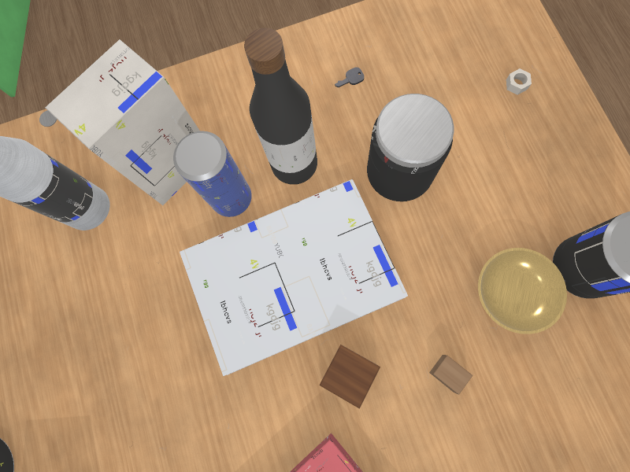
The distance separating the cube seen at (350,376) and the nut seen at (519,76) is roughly 434 millimetres.
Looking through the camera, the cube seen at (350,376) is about 454 millimetres away.
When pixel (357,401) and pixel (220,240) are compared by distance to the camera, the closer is pixel (357,401).
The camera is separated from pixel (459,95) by 573 millimetres.
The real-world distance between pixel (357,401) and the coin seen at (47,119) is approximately 543 millimetres.
